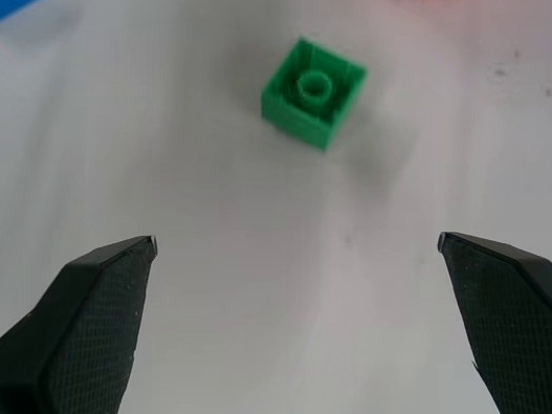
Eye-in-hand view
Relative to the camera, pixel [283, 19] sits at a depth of 205 millimetres.
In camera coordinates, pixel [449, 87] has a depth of 195 millimetres.
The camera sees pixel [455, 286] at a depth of 97 millimetres.
